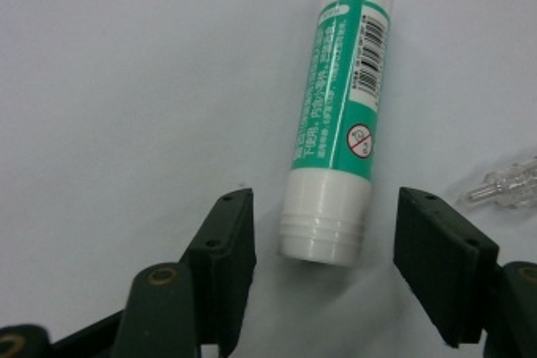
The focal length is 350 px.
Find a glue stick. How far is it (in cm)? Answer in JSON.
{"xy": [327, 197], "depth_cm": 9.6}
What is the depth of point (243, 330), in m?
0.11
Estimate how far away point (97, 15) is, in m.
0.14
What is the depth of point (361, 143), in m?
0.10
